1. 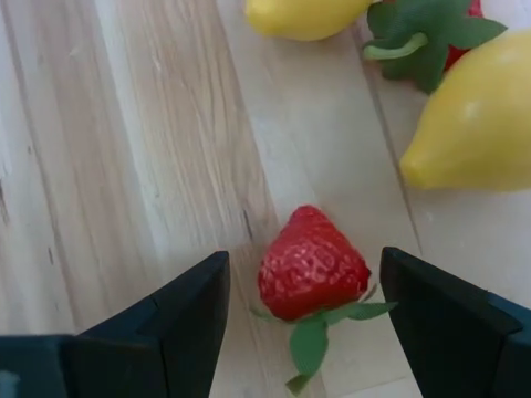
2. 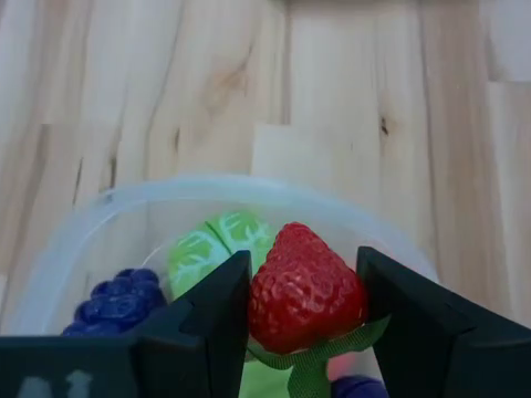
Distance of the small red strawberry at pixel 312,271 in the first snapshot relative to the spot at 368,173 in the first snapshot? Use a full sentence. The spot at 368,173 in the first snapshot and the small red strawberry at pixel 312,271 in the first snapshot are 0.048 m apart.
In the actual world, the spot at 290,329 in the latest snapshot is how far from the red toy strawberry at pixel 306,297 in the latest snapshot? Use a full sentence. distance from the spot at 290,329 in the latest snapshot to the red toy strawberry at pixel 306,297 in the latest snapshot is roughly 0.008 m
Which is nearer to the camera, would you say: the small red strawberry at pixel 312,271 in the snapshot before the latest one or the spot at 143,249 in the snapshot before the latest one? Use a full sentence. Of the spot at 143,249 in the snapshot before the latest one and the small red strawberry at pixel 312,271 in the snapshot before the latest one, the one nearer the lens is the small red strawberry at pixel 312,271 in the snapshot before the latest one.
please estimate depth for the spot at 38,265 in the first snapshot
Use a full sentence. The camera is separated from the spot at 38,265 in the first snapshot by 0.126 m.
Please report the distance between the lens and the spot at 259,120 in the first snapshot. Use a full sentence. The depth of the spot at 259,120 in the first snapshot is 0.127 m.
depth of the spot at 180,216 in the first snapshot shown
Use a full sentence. The camera sees the spot at 180,216 in the first snapshot shown at a depth of 0.125 m.
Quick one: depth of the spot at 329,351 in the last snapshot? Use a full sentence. The depth of the spot at 329,351 in the last snapshot is 0.084 m.
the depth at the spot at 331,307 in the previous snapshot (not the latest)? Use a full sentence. From where the picture was taken, the spot at 331,307 in the previous snapshot (not the latest) is about 0.092 m away.
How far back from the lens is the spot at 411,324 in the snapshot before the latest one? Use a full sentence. The camera is separated from the spot at 411,324 in the snapshot before the latest one by 0.087 m.
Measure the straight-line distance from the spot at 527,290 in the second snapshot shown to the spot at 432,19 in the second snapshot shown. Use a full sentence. The spot at 432,19 in the second snapshot shown lies at a distance from the spot at 527,290 in the second snapshot shown of about 0.162 m.
